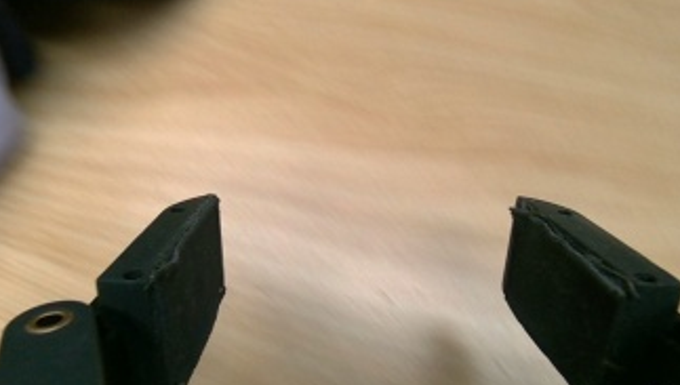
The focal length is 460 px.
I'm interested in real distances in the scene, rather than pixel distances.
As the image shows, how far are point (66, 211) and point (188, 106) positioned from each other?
0.174ft

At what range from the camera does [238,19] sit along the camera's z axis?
0.616ft

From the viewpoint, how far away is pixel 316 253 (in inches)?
5.21

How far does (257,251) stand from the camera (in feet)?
0.433

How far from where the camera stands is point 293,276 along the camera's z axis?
12.8 centimetres

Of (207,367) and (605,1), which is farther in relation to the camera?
(605,1)

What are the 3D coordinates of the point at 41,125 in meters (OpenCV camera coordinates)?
(-0.103, -0.023, 0.155)

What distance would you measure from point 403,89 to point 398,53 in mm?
19

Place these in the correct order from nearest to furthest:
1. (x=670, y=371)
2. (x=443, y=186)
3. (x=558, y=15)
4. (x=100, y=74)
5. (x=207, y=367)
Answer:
(x=670, y=371) < (x=207, y=367) < (x=443, y=186) < (x=100, y=74) < (x=558, y=15)

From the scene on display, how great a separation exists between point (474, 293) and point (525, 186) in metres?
0.042

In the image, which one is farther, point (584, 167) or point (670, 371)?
point (584, 167)

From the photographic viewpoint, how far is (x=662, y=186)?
0.493 ft

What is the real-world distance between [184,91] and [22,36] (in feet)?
0.188

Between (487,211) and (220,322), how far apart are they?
0.086 m

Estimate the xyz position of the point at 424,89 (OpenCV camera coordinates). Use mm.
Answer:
(31, -37, 170)

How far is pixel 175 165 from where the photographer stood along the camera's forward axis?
5.81 inches

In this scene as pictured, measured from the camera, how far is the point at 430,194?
145 mm

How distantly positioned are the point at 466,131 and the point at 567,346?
9.5 cm

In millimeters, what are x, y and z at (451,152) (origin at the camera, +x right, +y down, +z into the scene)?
(37, -13, 154)

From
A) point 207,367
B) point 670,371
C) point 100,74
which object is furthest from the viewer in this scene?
point 100,74

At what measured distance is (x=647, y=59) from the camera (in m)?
0.183

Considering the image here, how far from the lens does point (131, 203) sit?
13.9 centimetres

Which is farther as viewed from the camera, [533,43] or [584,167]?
[533,43]
